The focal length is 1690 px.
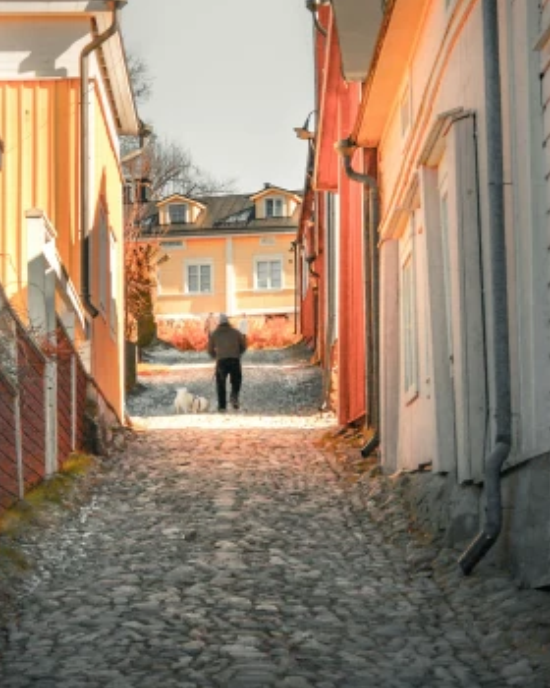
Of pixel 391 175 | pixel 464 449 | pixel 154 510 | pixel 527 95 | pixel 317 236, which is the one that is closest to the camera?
pixel 527 95

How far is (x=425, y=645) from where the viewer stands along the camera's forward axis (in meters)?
8.28

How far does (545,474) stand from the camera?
837cm

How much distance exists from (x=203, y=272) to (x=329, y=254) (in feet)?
111

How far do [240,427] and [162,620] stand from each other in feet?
36.9

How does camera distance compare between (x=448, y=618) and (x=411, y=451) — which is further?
(x=411, y=451)

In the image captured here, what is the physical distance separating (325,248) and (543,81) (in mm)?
19025

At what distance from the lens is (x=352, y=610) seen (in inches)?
362

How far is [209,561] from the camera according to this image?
10.7 m

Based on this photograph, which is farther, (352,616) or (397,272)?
(397,272)

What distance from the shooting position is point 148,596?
31.5ft

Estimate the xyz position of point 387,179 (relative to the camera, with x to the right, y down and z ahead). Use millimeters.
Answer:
(1075, -1562, 16043)

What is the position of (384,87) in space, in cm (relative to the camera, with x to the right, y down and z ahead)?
(97, -229, 1501)

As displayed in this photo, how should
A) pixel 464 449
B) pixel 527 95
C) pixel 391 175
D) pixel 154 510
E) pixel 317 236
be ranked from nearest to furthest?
pixel 527 95 < pixel 464 449 < pixel 154 510 < pixel 391 175 < pixel 317 236

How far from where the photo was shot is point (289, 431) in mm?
19706

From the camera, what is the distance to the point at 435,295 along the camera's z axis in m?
11.5

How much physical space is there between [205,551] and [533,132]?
155 inches

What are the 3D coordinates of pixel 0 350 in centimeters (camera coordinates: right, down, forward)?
(-185, 5, 1136)

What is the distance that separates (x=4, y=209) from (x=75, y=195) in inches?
29.2

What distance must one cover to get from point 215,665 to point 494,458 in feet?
7.14

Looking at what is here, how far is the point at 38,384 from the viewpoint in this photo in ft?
44.1

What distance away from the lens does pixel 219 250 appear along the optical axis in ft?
192

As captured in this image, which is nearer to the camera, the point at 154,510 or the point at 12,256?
the point at 154,510
